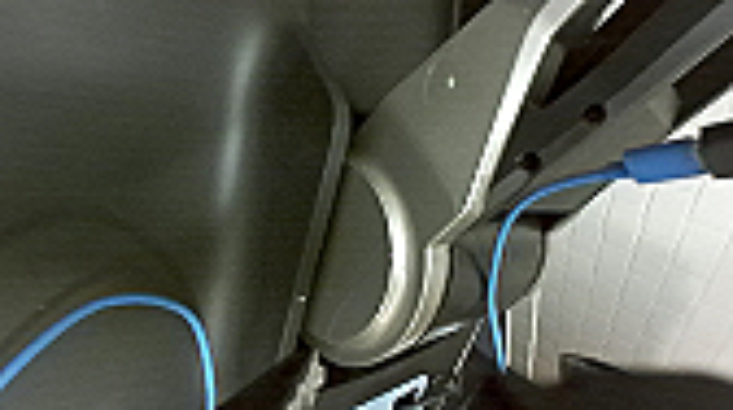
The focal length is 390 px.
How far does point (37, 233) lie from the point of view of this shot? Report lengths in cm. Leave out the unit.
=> 15.4
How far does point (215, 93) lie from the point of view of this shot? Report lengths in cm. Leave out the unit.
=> 19.0
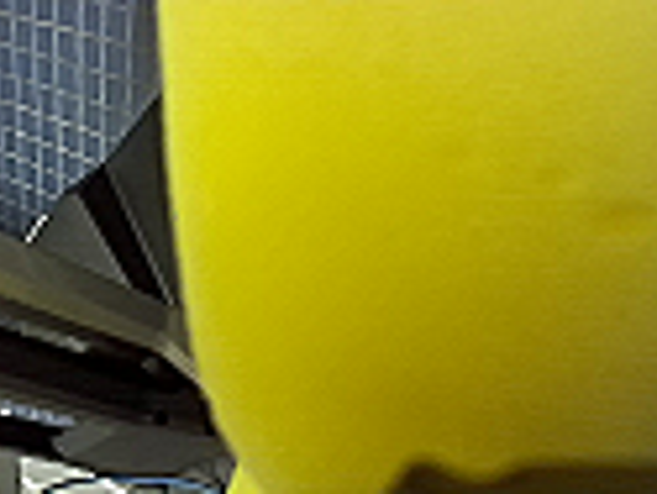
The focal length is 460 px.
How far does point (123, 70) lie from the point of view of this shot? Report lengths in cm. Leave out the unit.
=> 70.8
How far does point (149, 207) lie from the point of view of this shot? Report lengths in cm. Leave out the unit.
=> 47.8
